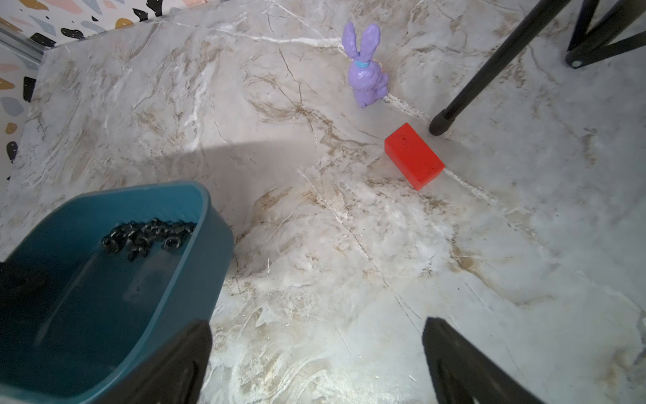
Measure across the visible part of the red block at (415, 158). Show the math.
True span ≈ 5.7 cm
Opposite edges: (394, 132), (431, 179)
Apparent span = √((431 − 394)² + (179 − 132)²) = 60 px
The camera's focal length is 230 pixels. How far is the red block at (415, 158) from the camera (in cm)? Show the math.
Depth = focal length × true span / apparent span = 230 × 5.7 / 60 = 21.9 cm
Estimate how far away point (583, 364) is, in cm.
18.5
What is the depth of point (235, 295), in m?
0.281
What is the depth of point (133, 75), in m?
0.411
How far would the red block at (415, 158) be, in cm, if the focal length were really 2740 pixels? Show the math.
Depth = focal length × true span / apparent span = 2740 × 5.7 / 60 = 260.3 cm
